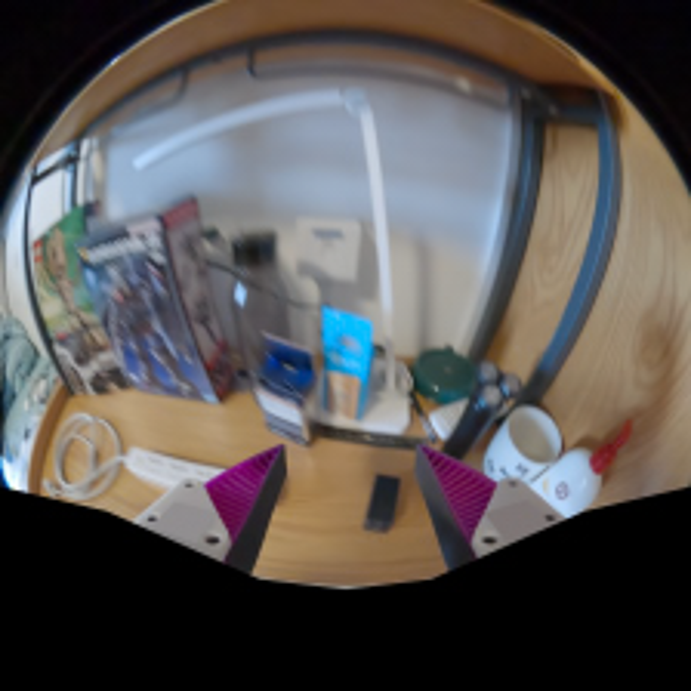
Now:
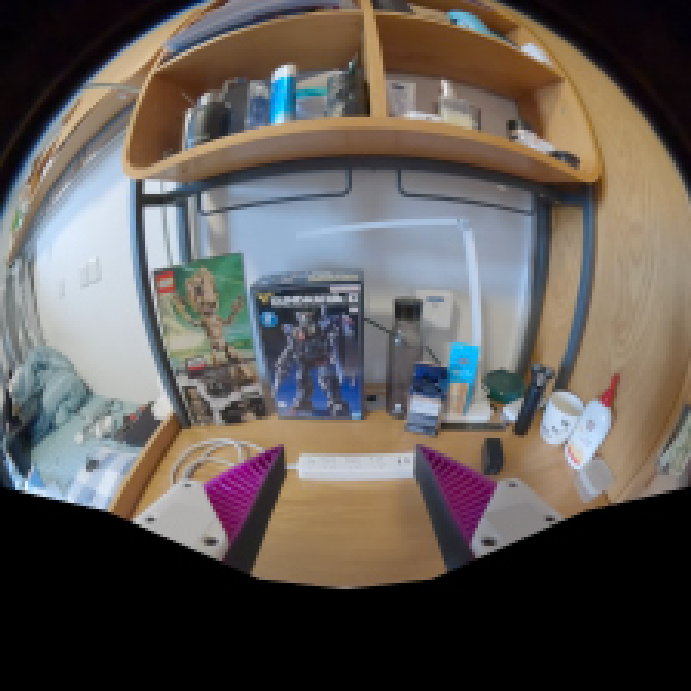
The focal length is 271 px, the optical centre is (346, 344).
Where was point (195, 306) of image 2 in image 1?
[53, 271]
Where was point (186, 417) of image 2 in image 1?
[68, 387]
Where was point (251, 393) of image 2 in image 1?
[107, 362]
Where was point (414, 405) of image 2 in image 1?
[265, 402]
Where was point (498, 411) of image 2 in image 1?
[422, 419]
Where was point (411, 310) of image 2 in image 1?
[256, 250]
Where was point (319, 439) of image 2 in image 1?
[164, 426]
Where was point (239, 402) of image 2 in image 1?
[100, 372]
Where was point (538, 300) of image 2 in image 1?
[514, 254]
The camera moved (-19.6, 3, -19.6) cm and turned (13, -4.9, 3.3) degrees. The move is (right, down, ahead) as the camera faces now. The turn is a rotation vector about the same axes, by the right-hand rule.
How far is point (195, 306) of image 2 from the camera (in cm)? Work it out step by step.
Match in image 1: (53, 271)
Lens distortion: too large to triangulate
Depth ≈ 46.4 cm
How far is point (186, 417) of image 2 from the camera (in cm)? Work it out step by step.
Match in image 1: (68, 387)
Lens distortion: too large to triangulate
Depth ≈ 53.3 cm
